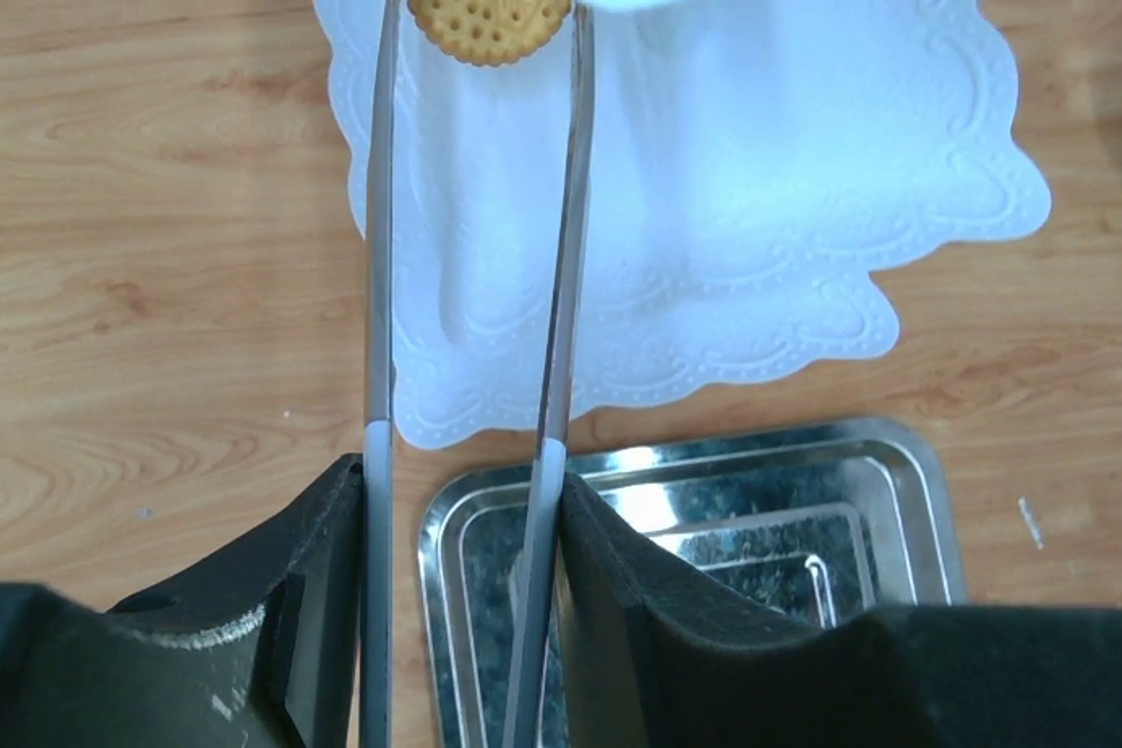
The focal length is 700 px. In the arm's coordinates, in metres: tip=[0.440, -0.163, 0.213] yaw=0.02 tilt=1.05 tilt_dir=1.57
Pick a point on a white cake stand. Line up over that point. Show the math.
White cake stand: at (806, 195)
Spot straight below the gripper: (457, 504)
Error right in the picture ≈ 0.109 m
Error up in the picture ≈ 0.097 m
Picture right, in the arm's axes = (cos(yaw), sin(yaw)) = (cos(0.02), sin(0.02)) = (1.000, 0.020)
Picture up, in the arm's axes = (-sin(yaw), cos(yaw)) = (-0.020, 1.000)
Move = error right × picture right + error up × picture up = 0.109 × (1.000, 0.020) + 0.097 × (-0.020, 1.000) = (0.107, 0.099) m
New position = tip + move = (0.440, -0.163) + (0.107, 0.099) = (0.547, -0.064) m
Length of the move = √(0.107² + 0.099²) = 0.146 m
Lined up before the move (within 0.02 m)? 0.146 ≥ 0.02, so no
